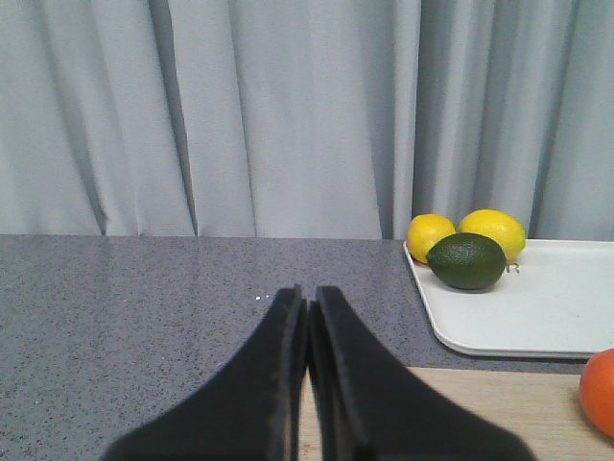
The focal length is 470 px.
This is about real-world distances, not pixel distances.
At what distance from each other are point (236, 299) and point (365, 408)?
479mm

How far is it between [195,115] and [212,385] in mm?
593

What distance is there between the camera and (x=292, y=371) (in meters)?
0.087

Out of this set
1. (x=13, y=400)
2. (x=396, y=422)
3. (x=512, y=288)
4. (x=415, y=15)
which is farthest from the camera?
(x=415, y=15)

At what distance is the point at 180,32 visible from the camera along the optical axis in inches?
23.33

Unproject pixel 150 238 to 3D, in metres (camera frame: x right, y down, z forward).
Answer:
(-0.232, 0.043, 0.694)

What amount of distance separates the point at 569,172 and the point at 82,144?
2.295ft

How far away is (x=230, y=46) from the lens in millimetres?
603

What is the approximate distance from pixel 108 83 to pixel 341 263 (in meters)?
0.388

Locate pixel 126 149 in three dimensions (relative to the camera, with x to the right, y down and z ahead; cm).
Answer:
(-25.0, -8.2, 65.1)

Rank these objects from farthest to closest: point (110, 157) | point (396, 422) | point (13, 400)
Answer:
point (110, 157), point (13, 400), point (396, 422)

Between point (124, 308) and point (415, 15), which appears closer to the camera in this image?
point (124, 308)

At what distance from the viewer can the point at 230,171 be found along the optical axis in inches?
26.04

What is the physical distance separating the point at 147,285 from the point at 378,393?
0.532m

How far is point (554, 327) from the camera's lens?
0.479 metres

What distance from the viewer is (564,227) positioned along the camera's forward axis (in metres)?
0.721

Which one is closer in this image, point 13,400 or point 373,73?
point 13,400

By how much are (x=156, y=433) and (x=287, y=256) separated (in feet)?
1.909

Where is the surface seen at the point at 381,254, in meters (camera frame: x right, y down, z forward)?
(0.102, 0.063, 0.649)

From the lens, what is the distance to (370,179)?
674mm

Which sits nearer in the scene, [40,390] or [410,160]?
[40,390]

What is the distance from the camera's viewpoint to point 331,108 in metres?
0.637

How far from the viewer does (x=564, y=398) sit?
370mm
